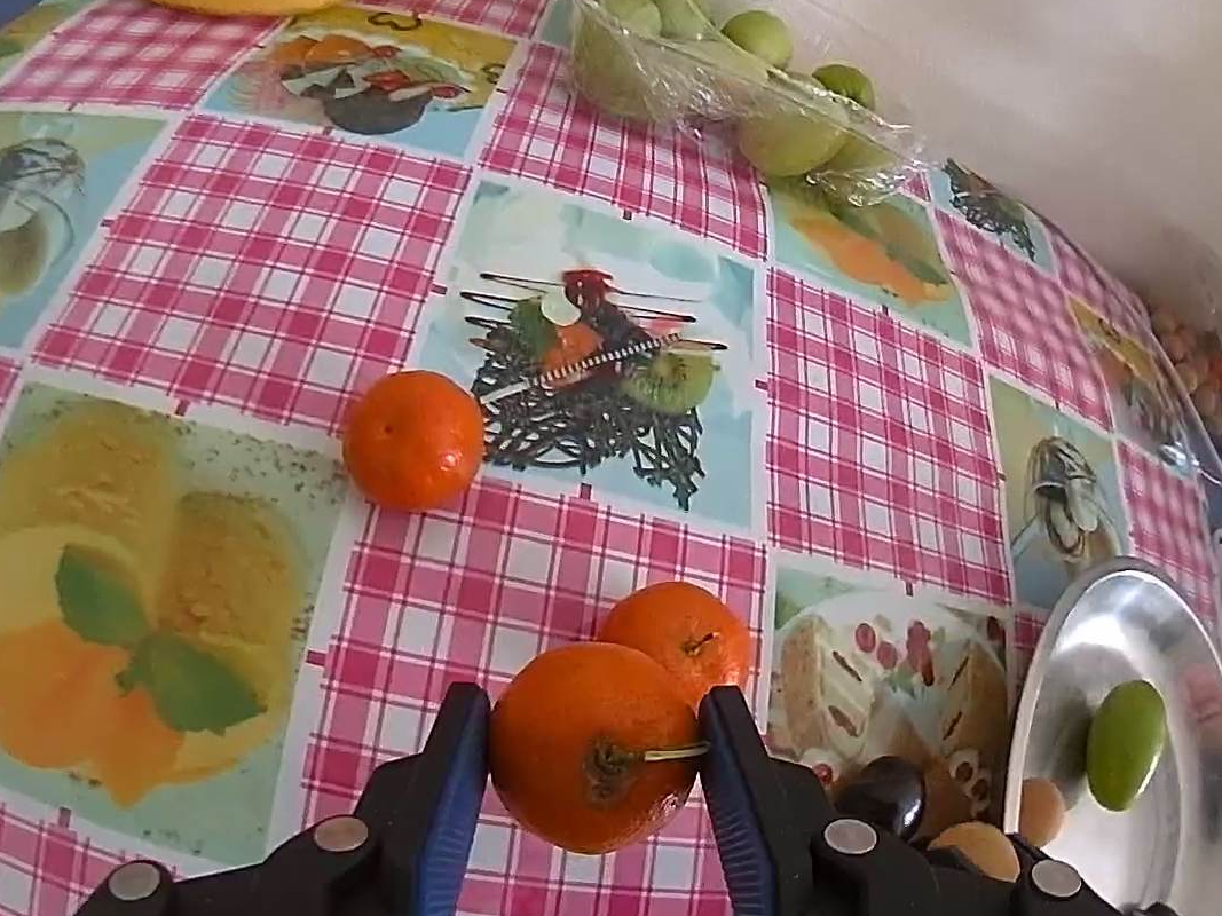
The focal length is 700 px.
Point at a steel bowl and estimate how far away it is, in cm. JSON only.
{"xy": [1124, 622], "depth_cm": 25.9}
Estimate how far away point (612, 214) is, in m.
0.255
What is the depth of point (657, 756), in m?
0.106
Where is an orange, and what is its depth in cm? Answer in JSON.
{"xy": [576, 720], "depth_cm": 10.7}
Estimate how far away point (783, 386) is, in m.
0.251
